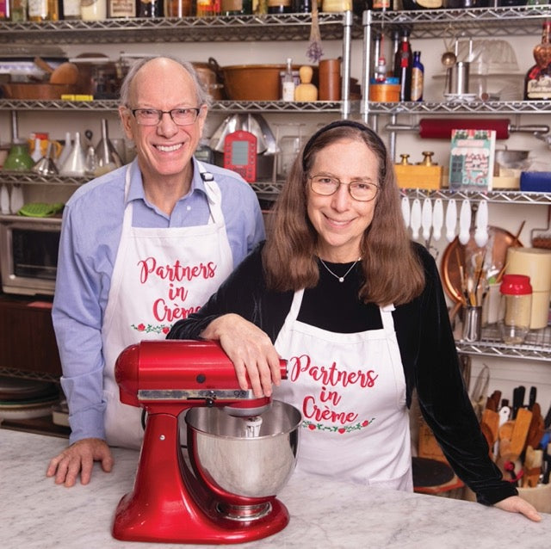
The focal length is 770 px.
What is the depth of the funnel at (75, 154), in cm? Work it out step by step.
Edge pixels: (79, 133), (62, 175)
True span across the view: about 18.3 cm
Span in the image = sqrt((79 - 62)^2 + (175 - 133)^2) = 45 px
Distance = focal length * true span / span in the image = 770 * 18.3 / 45 = 313.1 cm
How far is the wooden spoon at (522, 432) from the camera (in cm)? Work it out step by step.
Edge pixels: (526, 408), (514, 454)
True span across the view: about 16.8 cm
Span in the image = sqrt((526 - 514)^2 + (454 - 408)^2) = 48 px
Distance = focal length * true span / span in the image = 770 * 16.8 / 48 = 269.5 cm
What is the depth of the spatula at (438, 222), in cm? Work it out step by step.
Edge pixels: (438, 198), (438, 241)
True span across the view: about 14.9 cm
Span in the image = 241 - 198 = 43 px
Distance = focal length * true span / span in the image = 770 * 14.9 / 43 = 266.8 cm
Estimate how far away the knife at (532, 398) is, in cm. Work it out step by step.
Edge pixels: (532, 386), (530, 410)
True span across the view: about 8.6 cm
Span in the image = sqrt((532 - 530)^2 + (410 - 386)^2) = 24 px
Distance = focal length * true span / span in the image = 770 * 8.6 / 24 = 275.9 cm
